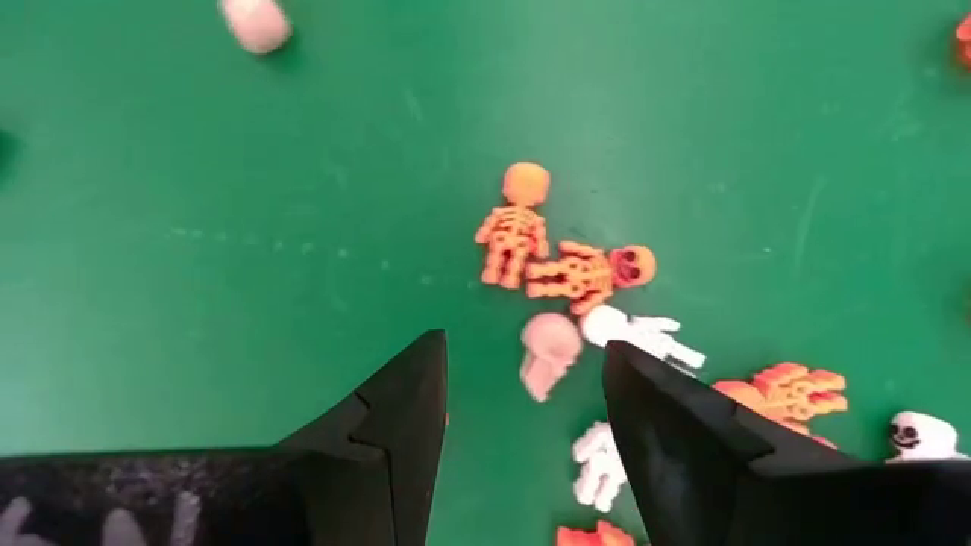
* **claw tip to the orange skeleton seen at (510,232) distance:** 0.043 m
